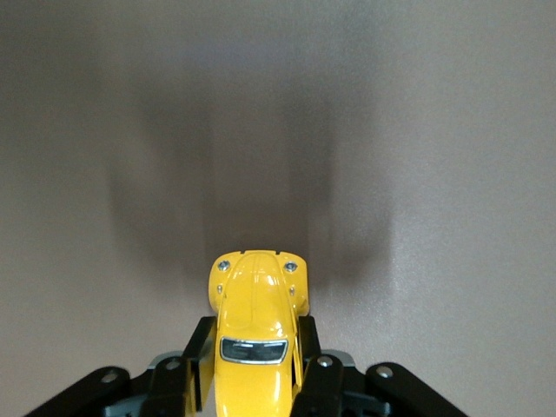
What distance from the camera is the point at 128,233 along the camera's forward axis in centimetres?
17.2

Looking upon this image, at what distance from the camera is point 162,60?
0.16m

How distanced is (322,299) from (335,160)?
0.223ft

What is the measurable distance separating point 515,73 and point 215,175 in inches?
5.48

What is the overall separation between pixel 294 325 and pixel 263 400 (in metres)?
0.03

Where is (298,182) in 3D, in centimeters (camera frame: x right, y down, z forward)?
(0.9, -1.3, 15.9)

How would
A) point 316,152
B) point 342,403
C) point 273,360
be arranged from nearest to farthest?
point 342,403 < point 273,360 < point 316,152

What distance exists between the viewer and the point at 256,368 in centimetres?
13.3

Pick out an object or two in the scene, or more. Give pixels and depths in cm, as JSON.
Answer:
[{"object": "yellow beetle car", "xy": [255, 327], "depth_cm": 13.8}]

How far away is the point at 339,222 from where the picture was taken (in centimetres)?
16.0

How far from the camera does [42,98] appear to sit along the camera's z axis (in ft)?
0.54

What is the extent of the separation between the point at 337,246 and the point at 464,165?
2.66 inches

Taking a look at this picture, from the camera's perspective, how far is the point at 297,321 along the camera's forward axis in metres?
0.15

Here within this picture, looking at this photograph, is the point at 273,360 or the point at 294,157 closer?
the point at 273,360

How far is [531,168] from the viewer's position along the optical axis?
0.15 meters

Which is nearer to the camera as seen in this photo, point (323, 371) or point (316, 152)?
point (323, 371)

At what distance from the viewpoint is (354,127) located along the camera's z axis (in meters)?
0.15

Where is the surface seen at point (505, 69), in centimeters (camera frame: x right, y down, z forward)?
(9.6, -5.9, 14.1)
